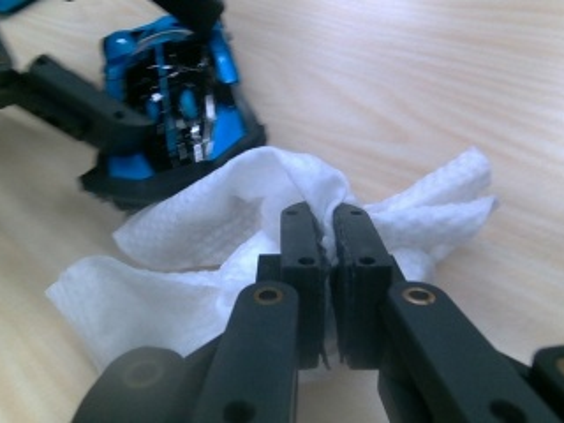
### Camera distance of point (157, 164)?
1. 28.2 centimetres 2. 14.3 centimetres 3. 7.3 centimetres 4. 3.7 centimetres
2. 14.3 centimetres

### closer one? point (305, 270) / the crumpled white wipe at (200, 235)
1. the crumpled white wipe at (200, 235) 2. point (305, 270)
2. point (305, 270)

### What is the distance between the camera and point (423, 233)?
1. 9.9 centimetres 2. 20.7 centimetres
1. 9.9 centimetres

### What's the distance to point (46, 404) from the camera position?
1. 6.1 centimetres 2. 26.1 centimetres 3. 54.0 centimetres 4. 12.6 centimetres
4. 12.6 centimetres

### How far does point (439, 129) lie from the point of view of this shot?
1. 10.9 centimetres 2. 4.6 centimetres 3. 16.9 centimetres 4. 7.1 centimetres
3. 16.9 centimetres

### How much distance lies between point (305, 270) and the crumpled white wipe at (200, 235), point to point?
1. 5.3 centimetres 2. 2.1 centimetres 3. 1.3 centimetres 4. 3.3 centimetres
1. 5.3 centimetres

